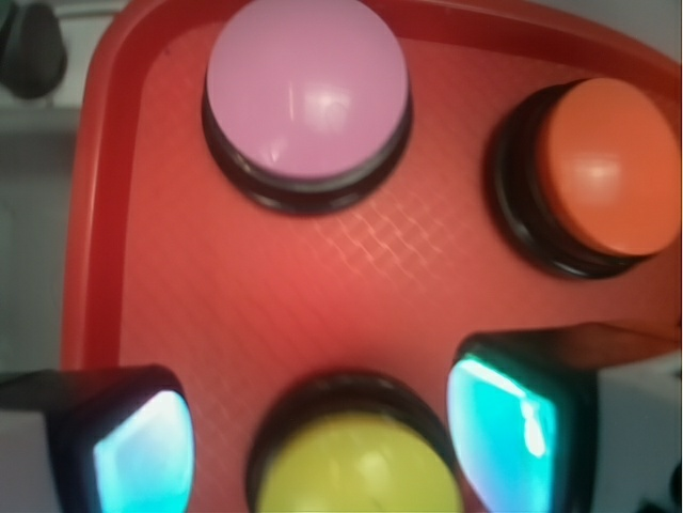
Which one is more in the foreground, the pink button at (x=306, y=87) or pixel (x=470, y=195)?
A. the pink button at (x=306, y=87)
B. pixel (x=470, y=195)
A. the pink button at (x=306, y=87)
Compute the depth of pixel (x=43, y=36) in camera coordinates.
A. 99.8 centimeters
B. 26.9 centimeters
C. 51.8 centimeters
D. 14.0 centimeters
D. 14.0 centimeters
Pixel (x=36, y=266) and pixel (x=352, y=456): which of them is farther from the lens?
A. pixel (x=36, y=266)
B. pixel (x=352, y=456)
A. pixel (x=36, y=266)
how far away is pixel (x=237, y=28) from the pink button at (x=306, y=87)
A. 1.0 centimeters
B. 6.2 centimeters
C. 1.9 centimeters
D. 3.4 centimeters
D. 3.4 centimeters
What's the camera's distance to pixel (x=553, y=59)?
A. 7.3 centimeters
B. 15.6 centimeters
B. 15.6 centimeters
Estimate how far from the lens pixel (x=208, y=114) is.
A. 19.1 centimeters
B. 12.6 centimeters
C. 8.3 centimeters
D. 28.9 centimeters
B. 12.6 centimeters
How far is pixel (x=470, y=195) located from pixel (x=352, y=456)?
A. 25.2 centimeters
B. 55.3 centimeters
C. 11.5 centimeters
C. 11.5 centimeters
